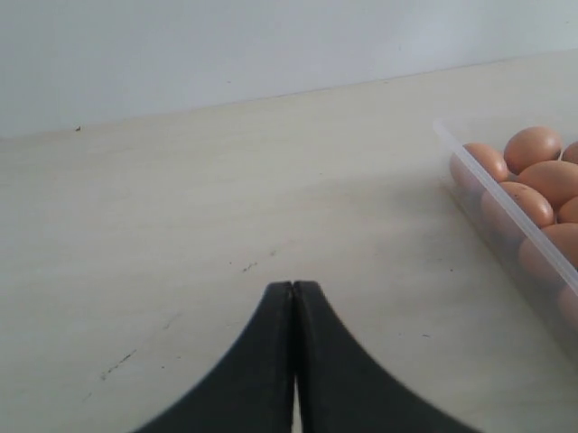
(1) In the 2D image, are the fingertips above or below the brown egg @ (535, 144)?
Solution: below
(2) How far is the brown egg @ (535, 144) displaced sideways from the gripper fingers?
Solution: right by 8.2in
